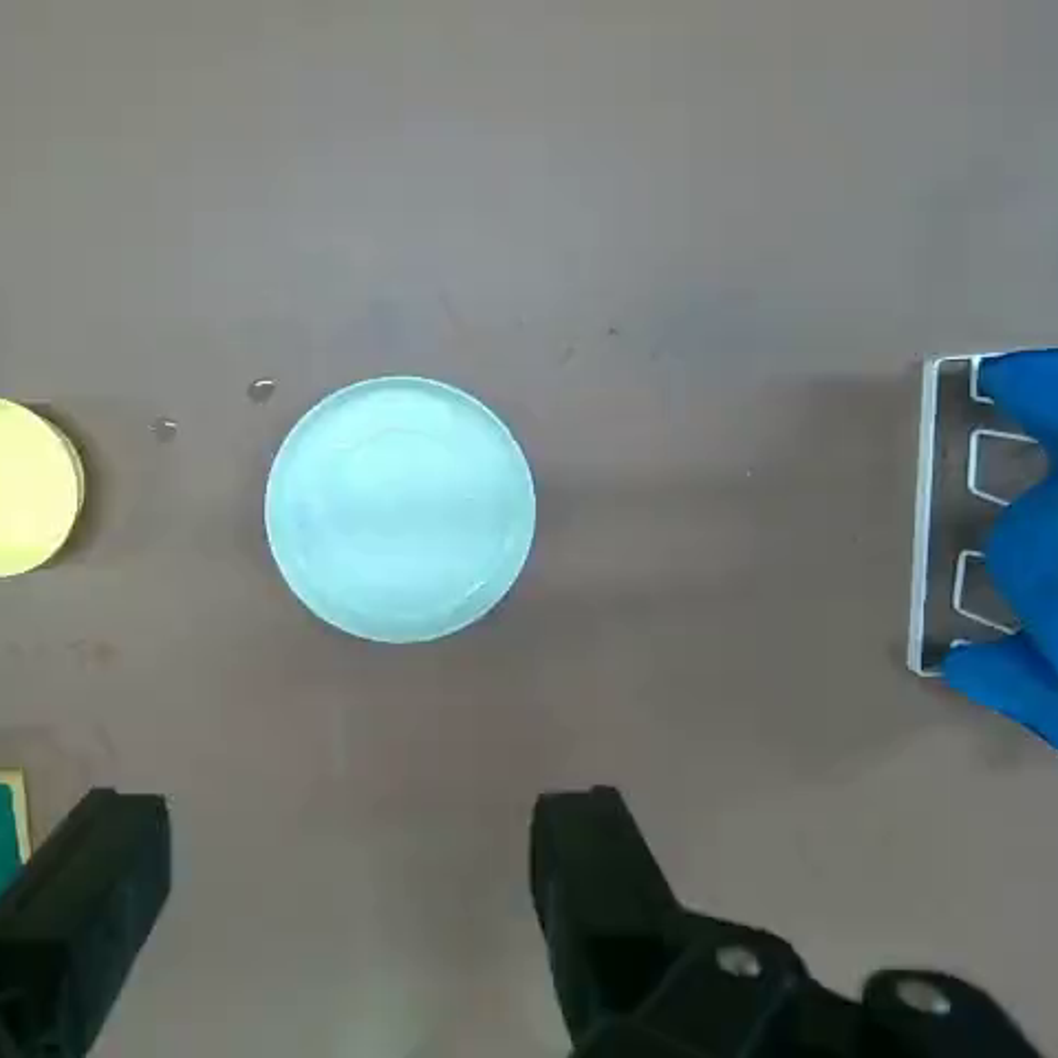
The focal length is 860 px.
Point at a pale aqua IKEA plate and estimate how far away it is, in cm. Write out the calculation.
Location: (400, 490)
Opposite edges: (265, 510), (534, 510)
Span in the image = 534 − 265 = 269 px
Real span ≈ 18.4 cm
Depth = focal length × real span / span in the image = 860 × 18.4 / 269 = 58.8 cm
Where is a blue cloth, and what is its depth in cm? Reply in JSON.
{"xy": [1043, 677], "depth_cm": 50.5}
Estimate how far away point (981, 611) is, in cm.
60.7
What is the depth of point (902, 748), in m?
0.637
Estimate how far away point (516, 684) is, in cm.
62.7
